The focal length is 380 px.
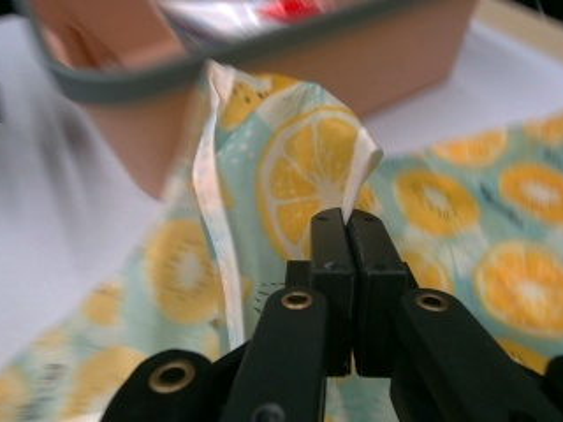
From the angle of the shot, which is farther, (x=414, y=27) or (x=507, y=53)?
(x=507, y=53)

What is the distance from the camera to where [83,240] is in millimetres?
219

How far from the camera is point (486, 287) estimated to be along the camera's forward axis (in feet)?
0.569

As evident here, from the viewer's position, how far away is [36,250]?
0.714 ft

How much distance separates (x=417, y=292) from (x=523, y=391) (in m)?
0.025

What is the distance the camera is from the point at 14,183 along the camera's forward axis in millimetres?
252

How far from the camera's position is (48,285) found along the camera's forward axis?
0.667 ft

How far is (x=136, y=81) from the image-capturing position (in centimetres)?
15.8

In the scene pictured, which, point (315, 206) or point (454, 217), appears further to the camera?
point (454, 217)

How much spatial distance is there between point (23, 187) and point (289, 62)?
186 millimetres

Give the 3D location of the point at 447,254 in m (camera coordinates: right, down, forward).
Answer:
(0.083, 0.021, 0.186)

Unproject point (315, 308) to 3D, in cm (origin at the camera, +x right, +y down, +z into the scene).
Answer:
(0.6, 1.8, 6.8)

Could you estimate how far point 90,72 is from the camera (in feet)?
0.518

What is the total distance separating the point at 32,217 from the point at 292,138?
18.2 cm

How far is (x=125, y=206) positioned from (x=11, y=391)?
0.104 meters

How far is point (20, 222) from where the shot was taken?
23.2cm

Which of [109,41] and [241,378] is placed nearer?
[241,378]

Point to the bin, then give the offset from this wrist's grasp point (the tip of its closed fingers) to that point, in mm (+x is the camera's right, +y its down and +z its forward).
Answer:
[389,60], offset (51, -98, 118)
